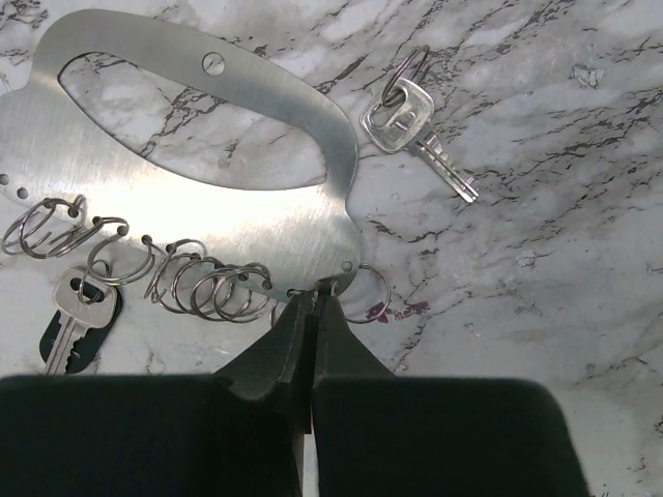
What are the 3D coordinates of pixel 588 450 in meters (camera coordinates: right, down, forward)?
(0.112, 0.087, 0.178)

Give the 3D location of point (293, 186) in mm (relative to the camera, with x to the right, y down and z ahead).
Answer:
(-16, -25, 155)

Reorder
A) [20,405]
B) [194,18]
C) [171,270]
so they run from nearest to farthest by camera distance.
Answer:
[20,405] → [194,18] → [171,270]

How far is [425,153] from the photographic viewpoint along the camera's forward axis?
150mm

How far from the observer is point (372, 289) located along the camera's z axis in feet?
0.536

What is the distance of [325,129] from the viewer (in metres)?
0.150

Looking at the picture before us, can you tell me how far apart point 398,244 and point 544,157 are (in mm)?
63

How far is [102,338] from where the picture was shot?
0.170 m

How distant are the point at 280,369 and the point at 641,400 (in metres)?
0.173

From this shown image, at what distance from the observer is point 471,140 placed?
15.0 cm

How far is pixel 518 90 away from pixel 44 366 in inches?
8.77

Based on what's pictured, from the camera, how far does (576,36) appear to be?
14.1cm

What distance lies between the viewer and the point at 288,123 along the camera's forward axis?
0.492 ft

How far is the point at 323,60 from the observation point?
5.70 inches

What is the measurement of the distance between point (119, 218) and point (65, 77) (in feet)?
0.179

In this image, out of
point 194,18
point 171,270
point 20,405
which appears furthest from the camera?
point 171,270

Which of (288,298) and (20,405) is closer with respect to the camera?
(20,405)

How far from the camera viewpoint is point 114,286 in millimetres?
166

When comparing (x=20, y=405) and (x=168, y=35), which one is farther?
(x=168, y=35)

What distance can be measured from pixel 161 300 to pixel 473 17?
160 mm

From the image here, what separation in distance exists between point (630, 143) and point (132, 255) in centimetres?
19.6

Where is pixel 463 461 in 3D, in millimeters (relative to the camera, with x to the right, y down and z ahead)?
(9, 15, 29)

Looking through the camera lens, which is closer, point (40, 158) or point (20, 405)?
point (20, 405)

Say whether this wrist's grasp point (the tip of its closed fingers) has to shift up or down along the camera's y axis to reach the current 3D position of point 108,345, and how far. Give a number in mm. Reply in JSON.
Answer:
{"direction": "down", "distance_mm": 20}

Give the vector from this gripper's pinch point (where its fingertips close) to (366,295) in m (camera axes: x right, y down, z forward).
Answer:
(0.019, -0.002, 0.015)

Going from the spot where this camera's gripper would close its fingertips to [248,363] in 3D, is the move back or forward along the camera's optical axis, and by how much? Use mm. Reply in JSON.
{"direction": "back", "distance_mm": 66}

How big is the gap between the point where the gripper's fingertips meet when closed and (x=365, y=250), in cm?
2.9
